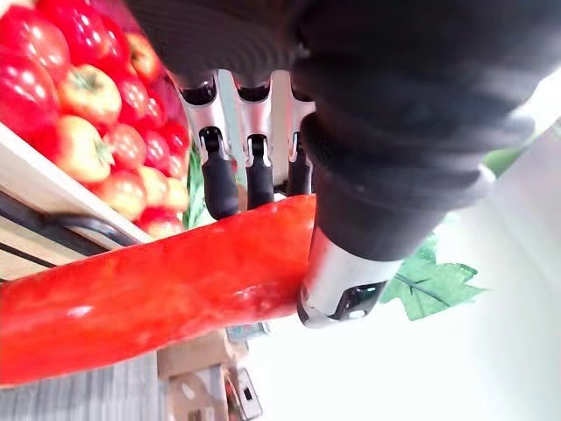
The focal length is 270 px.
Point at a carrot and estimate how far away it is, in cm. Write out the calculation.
Position in the image: (110, 307)
Edges: (144, 244), (171, 341)
Span in the image = √((171 − 144)² + (341 − 244)²) = 101 px
Actual span ≈ 4.6 cm
Distance from the camera = focal length × actual span ÷ span in the image = 270 × 4.6 ÷ 101 = 12.3 cm
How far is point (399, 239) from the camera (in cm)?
7.0
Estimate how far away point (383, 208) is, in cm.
6.3
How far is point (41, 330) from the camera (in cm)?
11.6
